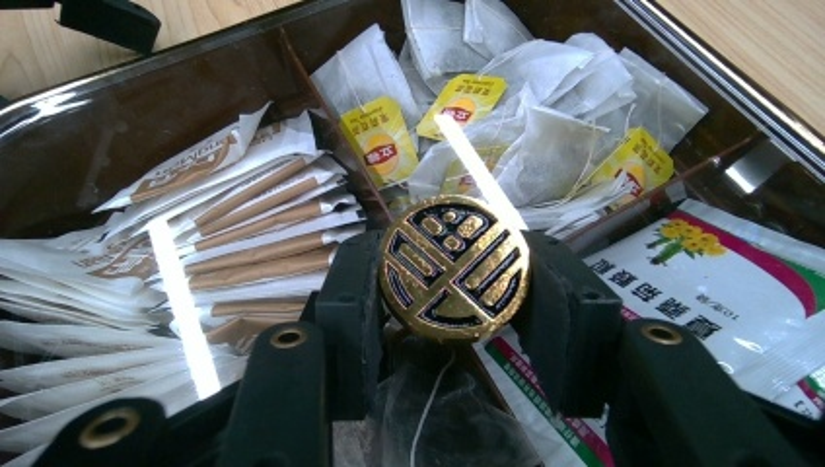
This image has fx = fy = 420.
Prompt: Confirm or deny: the round gold-and-black disc at <452, 269> is wider than 2.9 inches.
Response: No.

Prompt: Estimate how far from the lens the round gold-and-black disc at <452, 269> is. In inches, please. Tell me briefly.
Response: That's 3.5 inches.

